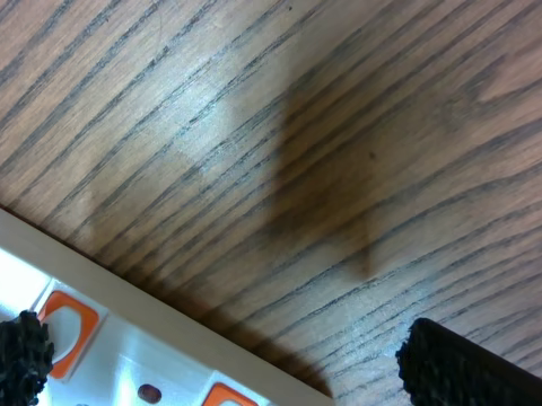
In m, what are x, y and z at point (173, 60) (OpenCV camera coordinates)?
(-0.028, -0.040, 0.101)

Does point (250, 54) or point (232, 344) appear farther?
point (232, 344)

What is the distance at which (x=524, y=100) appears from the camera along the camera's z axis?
0.350ft

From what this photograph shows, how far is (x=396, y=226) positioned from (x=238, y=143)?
5.4 centimetres

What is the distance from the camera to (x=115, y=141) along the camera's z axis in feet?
0.35

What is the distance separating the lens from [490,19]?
0.10 m

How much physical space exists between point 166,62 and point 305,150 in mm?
47

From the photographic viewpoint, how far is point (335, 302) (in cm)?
12.1

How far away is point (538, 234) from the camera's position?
0.383ft

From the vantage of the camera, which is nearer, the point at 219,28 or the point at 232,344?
the point at 219,28

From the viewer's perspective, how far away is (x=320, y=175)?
0.11 meters

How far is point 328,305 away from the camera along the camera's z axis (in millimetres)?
122

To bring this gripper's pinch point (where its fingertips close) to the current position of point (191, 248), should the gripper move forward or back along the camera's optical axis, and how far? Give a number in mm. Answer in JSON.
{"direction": "forward", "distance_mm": 21}

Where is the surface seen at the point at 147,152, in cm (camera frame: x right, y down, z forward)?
(-3.7, -1.5, 10.7)

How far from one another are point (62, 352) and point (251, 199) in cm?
6.9

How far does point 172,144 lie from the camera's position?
107 mm

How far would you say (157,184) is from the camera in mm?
110

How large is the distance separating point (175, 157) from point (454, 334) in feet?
0.28

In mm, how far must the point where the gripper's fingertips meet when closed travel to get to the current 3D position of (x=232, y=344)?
30

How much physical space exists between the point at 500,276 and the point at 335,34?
0.09 metres

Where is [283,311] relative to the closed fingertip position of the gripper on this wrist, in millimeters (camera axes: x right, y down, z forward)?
(15, 1, 28)

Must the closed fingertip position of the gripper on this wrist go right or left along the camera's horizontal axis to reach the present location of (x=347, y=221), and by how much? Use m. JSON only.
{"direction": "right", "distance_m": 0.033}

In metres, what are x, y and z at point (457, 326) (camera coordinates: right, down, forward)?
(0.060, 0.040, 0.124)
